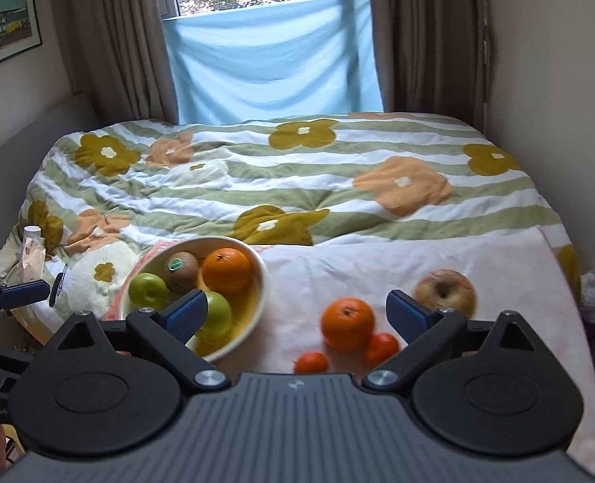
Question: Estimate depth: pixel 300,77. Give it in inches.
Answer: 53.8 inches.

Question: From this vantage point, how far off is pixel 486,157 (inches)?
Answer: 33.3 inches.

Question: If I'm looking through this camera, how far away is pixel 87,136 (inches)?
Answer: 39.9 inches.

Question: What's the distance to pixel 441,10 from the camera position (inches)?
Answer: 35.2 inches.

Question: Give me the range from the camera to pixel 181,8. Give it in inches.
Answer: 44.1 inches.

